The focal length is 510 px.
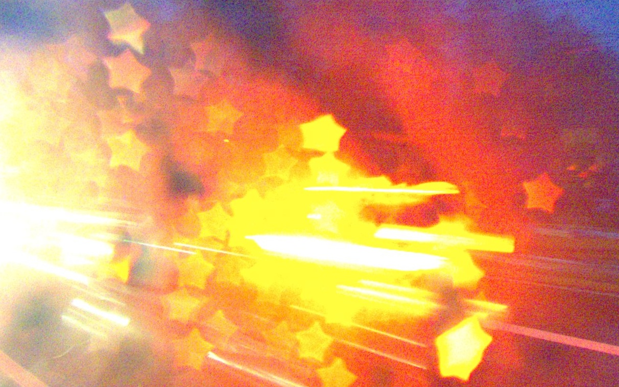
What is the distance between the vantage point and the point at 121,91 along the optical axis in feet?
177

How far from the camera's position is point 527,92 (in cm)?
2245

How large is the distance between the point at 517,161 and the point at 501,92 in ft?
10.8

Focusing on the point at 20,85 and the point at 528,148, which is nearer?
the point at 528,148

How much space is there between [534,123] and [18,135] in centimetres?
8105

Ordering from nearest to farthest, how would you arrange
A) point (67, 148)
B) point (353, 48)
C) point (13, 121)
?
point (353, 48) → point (67, 148) → point (13, 121)

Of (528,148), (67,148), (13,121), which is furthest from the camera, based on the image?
(13,121)

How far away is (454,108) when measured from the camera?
2293 cm

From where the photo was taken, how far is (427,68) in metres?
26.0

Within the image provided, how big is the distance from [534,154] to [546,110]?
2.18m

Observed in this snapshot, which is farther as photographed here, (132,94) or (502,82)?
(132,94)

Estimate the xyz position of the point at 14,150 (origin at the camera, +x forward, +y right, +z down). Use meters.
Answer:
(83.47, -45.16, -6.67)

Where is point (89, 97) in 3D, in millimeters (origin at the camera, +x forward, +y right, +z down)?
(51611, -21178, -9218)

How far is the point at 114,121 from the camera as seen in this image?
5270 centimetres

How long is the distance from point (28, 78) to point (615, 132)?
81880 millimetres

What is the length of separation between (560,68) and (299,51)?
2037 cm

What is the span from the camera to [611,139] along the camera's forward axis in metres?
45.7

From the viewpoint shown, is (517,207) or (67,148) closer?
(517,207)

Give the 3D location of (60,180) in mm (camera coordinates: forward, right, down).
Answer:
(56878, -26045, -1463)

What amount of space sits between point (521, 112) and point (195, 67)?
25876 mm

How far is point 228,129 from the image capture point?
132 ft

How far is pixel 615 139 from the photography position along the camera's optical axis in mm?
46113

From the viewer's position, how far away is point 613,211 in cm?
6015
